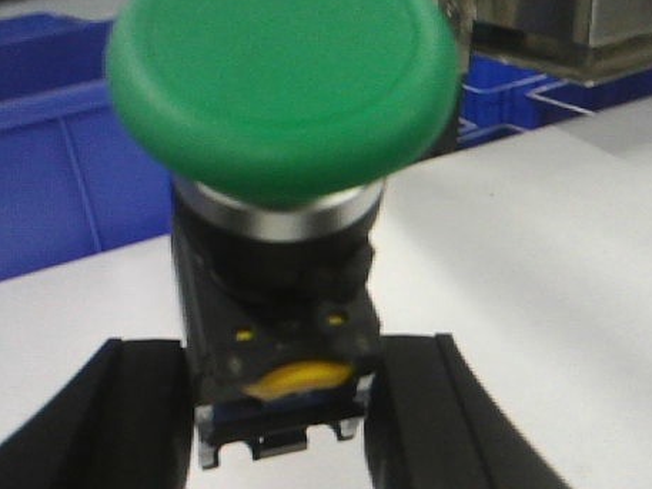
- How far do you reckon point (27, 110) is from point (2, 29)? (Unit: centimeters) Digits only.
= 73.1
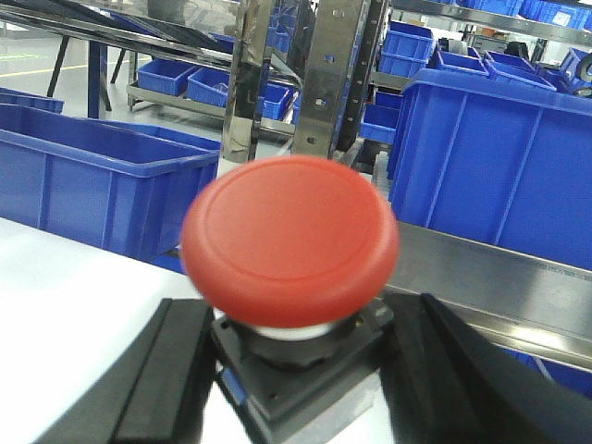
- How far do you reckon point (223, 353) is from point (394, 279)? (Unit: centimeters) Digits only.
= 38.1
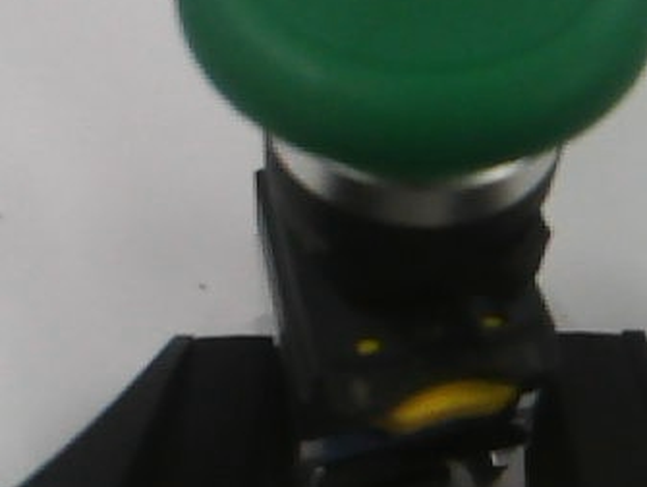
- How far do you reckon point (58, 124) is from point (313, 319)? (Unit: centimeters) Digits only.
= 8.6
